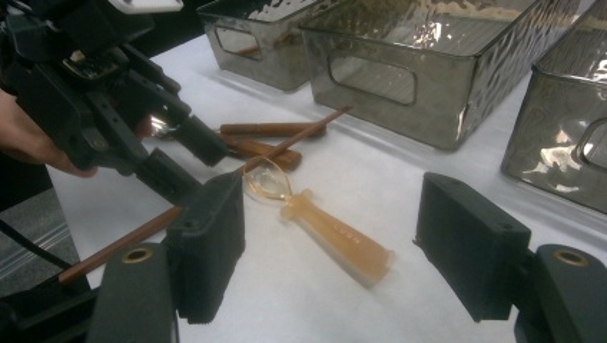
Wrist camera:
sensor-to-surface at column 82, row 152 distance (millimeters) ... 165
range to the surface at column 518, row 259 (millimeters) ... 68
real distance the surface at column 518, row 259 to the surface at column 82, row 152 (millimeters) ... 194
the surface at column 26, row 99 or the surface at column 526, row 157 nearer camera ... surface at column 26, row 99
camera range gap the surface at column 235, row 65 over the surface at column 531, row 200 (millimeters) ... 194
